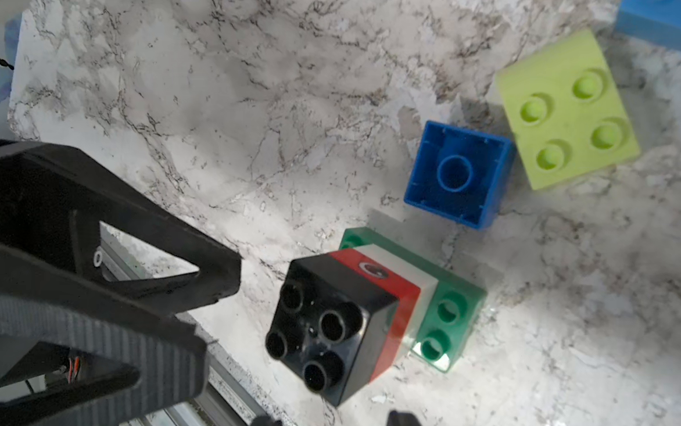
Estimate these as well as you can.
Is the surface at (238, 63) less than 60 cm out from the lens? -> Yes.
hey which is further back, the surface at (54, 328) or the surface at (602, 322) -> Looks like the surface at (602, 322).
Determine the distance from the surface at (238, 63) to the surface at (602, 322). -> Best guess: 22.4 cm.
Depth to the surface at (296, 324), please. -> Its depth is about 11.7 cm.
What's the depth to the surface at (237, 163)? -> Roughly 24.4 cm from the viewpoint.
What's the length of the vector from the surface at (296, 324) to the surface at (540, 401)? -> About 10.7 cm, straight-line.
